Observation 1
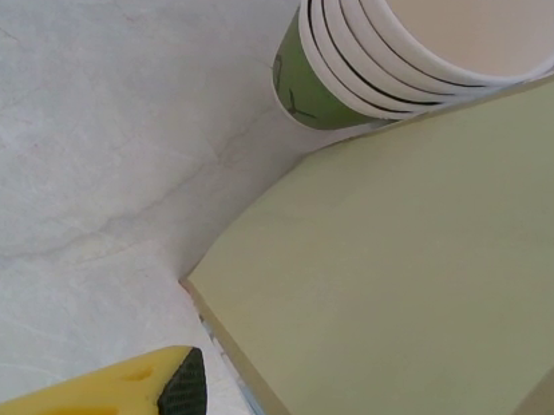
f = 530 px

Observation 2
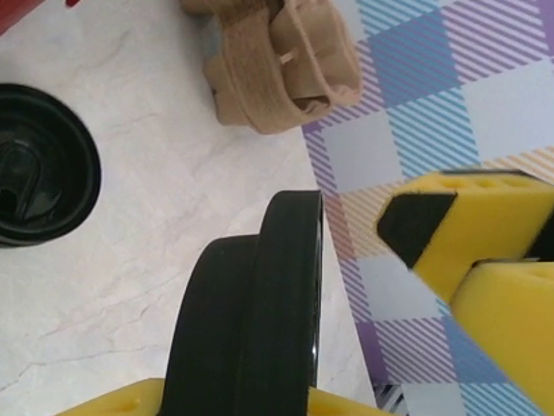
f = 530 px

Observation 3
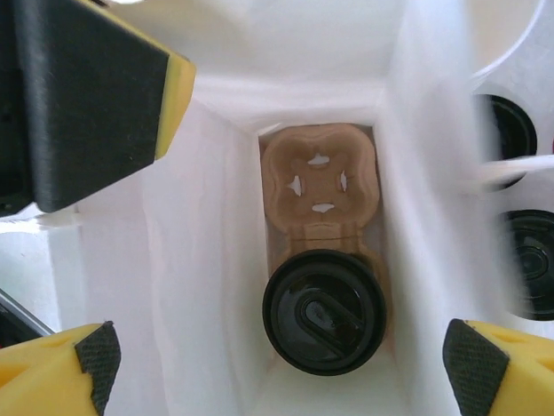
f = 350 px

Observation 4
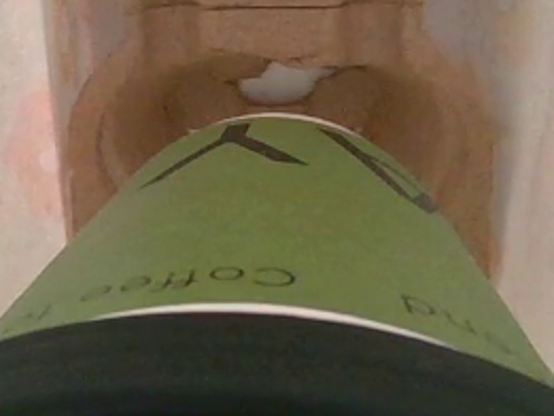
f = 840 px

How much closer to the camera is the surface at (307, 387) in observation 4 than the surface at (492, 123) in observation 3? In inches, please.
10.3 inches

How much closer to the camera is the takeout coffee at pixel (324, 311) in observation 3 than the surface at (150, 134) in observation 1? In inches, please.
2.6 inches

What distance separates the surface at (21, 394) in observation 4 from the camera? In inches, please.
2.3 inches

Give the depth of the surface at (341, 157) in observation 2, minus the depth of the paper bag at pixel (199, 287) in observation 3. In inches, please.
19.2 inches

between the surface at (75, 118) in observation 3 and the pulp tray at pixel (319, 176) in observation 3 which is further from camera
the pulp tray at pixel (319, 176) in observation 3

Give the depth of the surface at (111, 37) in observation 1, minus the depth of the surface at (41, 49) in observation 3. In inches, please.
8.9 inches

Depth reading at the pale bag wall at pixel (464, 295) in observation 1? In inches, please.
3.3 inches

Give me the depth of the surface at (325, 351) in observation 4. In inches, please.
2.5 inches

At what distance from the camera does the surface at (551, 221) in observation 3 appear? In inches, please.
11.3 inches

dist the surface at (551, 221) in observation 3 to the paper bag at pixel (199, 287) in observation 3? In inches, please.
11.3 inches

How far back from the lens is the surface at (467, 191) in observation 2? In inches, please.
7.0 inches

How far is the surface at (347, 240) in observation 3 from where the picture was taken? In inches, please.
12.6 inches

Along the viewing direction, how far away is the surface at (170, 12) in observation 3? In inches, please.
4.5 inches

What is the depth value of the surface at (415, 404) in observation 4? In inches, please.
2.4 inches

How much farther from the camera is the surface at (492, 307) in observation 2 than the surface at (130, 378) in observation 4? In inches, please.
2.6 inches

